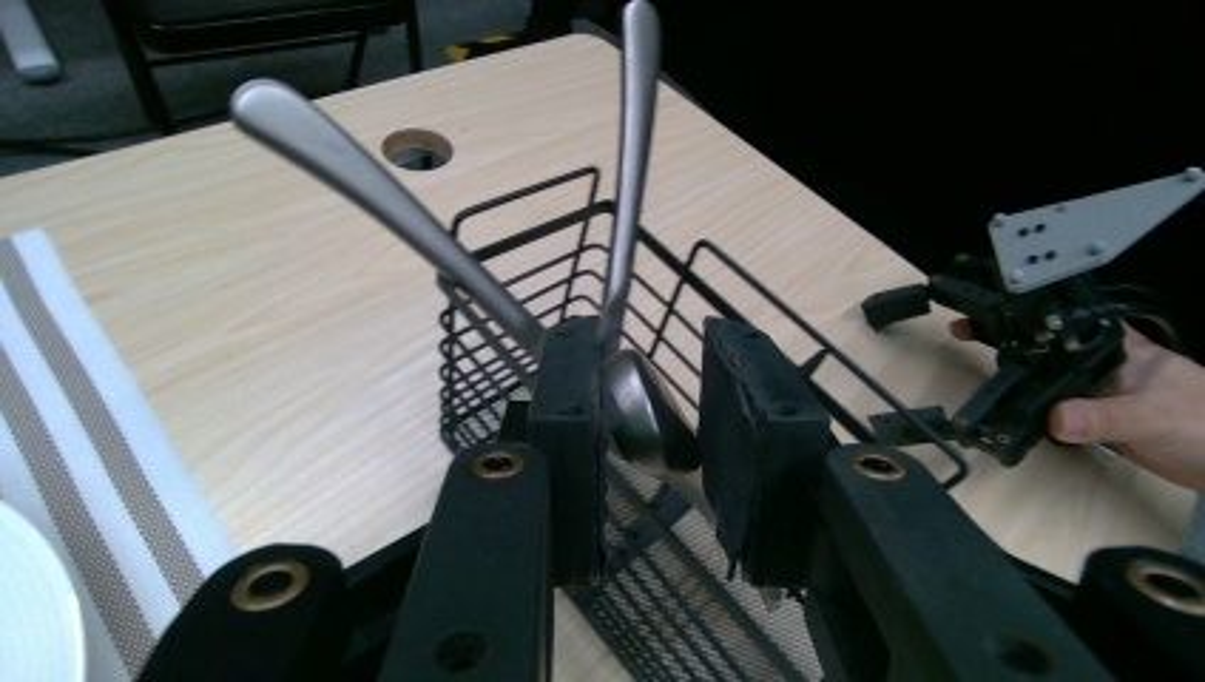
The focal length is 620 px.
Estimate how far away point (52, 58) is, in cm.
128.8
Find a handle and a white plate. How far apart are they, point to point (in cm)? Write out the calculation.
Handle: pixel (274, 115), depth ≈ 16.3 cm
White plate: pixel (38, 603), depth ≈ 20.8 cm
Gap in the image plane ≈ 18.2 cm
Depth gap = 20.8 − 16.3 = 4.5 cm
Total distance = √(gap in the image plane² + depth gap²) = √(18.2² + 4.5²) = 18.7 cm
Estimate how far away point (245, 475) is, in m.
0.279
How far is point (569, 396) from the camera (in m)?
0.081
